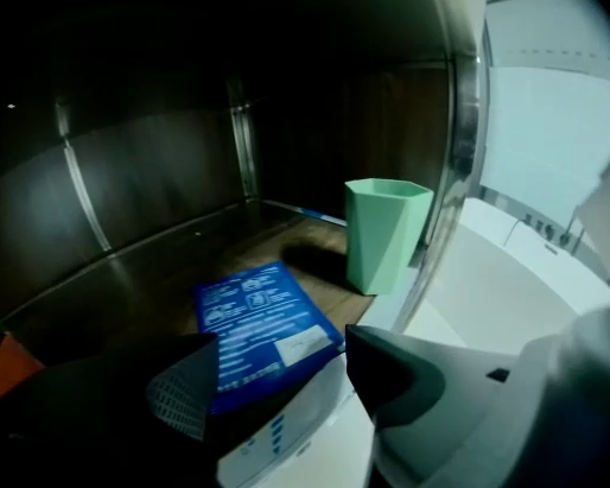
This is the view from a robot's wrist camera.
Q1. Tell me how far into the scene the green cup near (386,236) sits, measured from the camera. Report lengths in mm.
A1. 124

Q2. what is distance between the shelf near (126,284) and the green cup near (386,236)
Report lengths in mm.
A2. 302

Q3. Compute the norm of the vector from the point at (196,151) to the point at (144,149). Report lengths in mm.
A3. 107

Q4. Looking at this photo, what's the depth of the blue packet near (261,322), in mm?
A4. 130

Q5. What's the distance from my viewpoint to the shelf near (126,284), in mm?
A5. 166

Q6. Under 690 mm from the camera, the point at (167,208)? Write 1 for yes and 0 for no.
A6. 1

